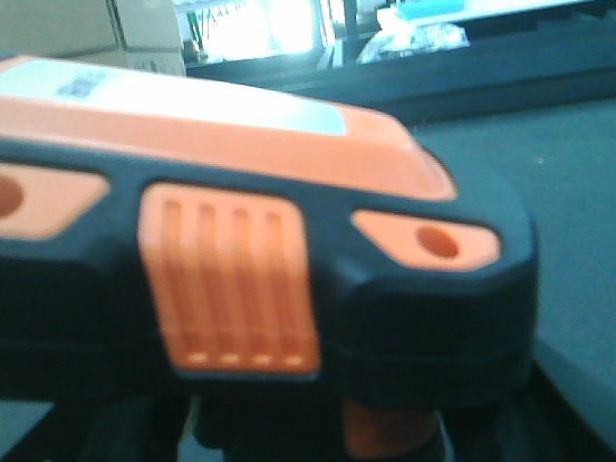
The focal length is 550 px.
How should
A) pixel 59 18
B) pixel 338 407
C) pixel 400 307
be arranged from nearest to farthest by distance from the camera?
1. pixel 400 307
2. pixel 338 407
3. pixel 59 18

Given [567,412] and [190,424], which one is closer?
[567,412]

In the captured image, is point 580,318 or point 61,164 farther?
point 580,318

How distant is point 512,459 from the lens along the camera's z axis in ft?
0.259

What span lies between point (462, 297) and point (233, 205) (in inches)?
1.15

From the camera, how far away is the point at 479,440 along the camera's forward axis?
0.086 meters

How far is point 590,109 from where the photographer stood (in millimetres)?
682

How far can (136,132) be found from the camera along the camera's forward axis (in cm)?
7.4

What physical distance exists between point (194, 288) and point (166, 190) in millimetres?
13

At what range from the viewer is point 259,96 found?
0.096m

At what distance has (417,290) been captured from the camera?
63mm

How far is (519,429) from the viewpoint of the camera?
8.0 cm

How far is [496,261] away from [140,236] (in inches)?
1.65

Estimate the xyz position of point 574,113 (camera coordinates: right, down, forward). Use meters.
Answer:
(0.332, -0.148, 0.685)

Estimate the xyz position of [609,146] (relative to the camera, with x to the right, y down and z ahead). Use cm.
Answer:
(31.5, -8.8, 57.5)

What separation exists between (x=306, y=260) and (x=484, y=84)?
0.715 meters

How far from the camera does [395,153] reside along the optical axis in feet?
0.271

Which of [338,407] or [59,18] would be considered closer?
[338,407]

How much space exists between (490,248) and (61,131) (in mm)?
57

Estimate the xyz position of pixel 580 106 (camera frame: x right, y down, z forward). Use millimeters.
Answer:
(349, -160, 701)

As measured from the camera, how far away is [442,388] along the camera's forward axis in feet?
0.231

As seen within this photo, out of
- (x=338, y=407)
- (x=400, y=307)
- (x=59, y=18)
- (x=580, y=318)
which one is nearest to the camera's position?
(x=400, y=307)

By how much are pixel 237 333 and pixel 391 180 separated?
30 millimetres
